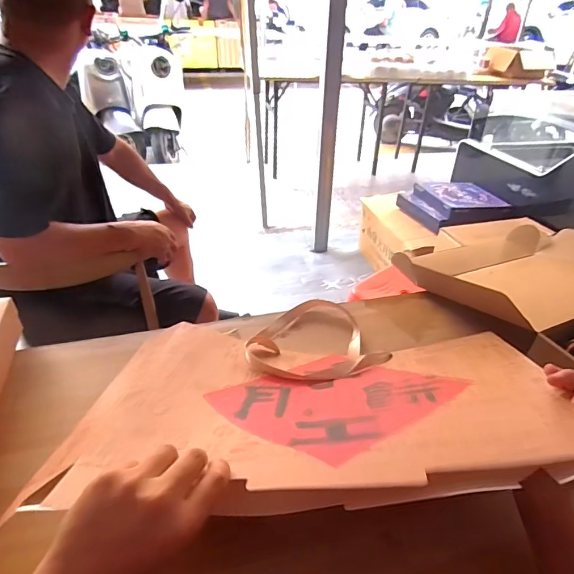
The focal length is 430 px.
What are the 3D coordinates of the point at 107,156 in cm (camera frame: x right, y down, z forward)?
(-52.8, -38.1, 132.9)

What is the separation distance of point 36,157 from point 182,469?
2.651 feet

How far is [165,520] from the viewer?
0.290m

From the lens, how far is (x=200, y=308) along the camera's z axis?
120.3cm

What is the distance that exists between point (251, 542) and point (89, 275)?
2.505ft

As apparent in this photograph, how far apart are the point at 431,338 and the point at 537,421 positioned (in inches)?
13.40

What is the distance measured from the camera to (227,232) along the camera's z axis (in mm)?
2715

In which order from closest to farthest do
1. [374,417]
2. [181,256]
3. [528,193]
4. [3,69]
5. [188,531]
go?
[188,531] < [374,417] < [3,69] < [181,256] < [528,193]

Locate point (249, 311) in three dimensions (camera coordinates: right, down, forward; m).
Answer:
(-0.160, 0.115, 1.890)

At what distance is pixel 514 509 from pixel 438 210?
1739 millimetres

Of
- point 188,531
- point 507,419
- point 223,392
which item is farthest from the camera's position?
point 223,392

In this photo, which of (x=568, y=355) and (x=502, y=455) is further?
(x=568, y=355)

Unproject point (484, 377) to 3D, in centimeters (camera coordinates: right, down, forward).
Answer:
(23.9, 11.0, 49.6)

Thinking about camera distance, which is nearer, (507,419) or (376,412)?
(507,419)

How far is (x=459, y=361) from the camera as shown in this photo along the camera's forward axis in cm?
56.1

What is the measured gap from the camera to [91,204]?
113.9 centimetres

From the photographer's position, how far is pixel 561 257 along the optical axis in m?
0.900

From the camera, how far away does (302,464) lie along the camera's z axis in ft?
1.186

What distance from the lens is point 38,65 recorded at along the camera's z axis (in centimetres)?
98.2

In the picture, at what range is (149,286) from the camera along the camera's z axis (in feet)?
3.707

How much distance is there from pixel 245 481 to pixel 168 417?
0.557 ft

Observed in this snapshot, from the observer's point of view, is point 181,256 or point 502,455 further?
point 181,256

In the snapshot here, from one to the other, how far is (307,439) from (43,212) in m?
0.784
